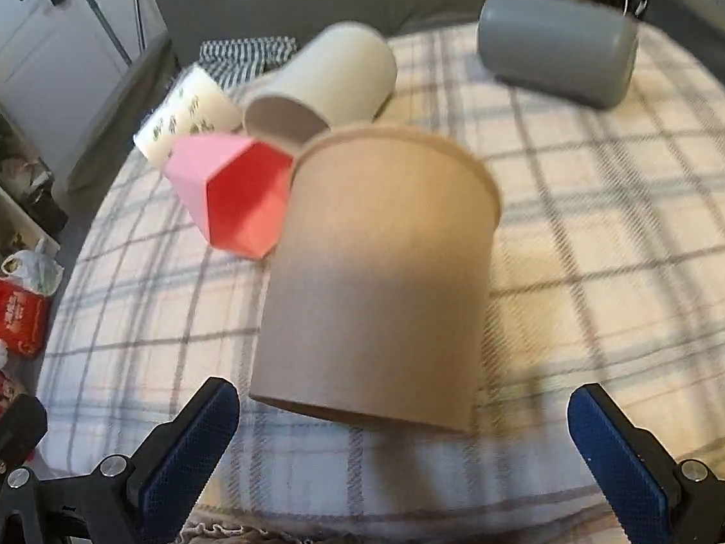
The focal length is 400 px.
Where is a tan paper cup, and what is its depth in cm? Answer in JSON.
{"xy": [374, 311], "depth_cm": 10.6}
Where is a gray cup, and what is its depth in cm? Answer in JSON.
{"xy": [571, 49], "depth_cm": 20.4}
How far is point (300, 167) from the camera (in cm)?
13.7
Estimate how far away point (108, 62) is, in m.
0.920
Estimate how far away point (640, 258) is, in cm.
16.8
